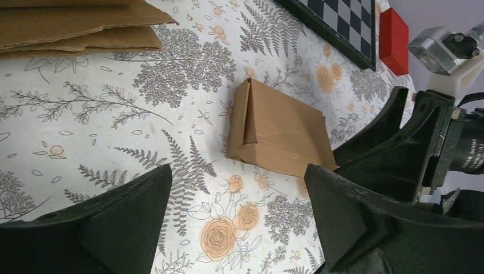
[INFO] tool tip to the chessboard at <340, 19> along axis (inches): 13.3
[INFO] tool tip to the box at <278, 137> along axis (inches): 3.2
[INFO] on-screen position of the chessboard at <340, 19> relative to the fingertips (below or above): above
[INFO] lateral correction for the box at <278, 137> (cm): right by 3.8
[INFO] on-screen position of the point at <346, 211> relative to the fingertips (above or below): below
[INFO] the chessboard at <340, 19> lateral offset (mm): right by 165
